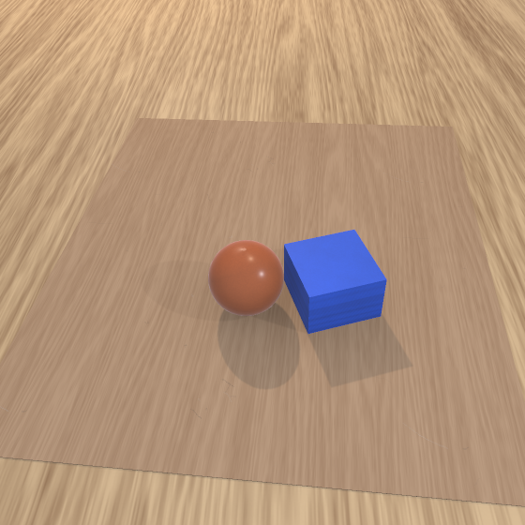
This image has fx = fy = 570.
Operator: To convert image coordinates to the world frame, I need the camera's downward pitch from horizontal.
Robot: 43°
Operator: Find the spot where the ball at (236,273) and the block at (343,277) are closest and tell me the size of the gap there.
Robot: 5mm
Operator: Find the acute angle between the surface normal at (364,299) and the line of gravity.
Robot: 90°
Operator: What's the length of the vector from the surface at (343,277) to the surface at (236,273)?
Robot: 58mm
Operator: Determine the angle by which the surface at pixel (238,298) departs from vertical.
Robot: 12°
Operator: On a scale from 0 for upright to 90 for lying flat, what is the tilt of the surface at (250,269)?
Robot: 55°
